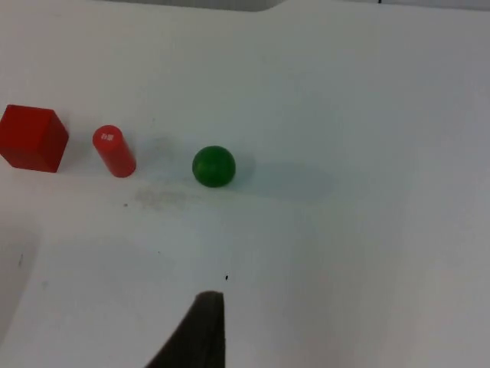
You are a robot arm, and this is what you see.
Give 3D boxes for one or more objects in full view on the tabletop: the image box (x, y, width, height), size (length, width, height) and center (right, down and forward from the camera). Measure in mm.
red cylinder: [93, 125, 43, 53]; [28, 28, 60]; [-130, -29, 478] mm
green ball: [192, 146, 44, 42]; [43, 34, 40]; [-32, -13, 480] mm

